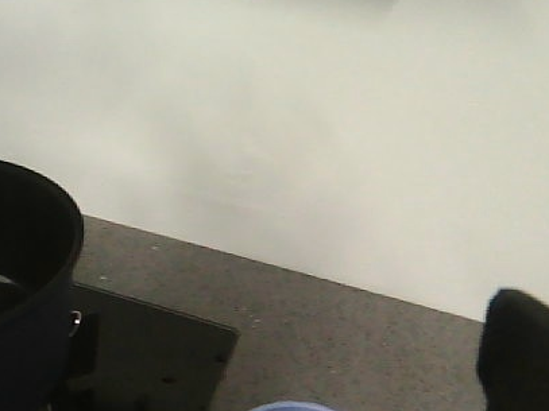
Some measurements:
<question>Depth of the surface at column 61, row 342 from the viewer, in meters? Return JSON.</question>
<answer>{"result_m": 0.328}</answer>
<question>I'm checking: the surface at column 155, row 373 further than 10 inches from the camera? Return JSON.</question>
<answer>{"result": true}</answer>
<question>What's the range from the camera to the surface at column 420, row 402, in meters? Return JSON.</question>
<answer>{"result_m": 0.482}</answer>
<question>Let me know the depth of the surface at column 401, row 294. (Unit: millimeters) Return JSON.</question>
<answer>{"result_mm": 593}</answer>
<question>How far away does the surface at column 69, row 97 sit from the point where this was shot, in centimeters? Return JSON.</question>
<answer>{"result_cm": 56.5}</answer>
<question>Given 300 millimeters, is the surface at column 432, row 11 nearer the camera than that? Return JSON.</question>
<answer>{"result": false}</answer>
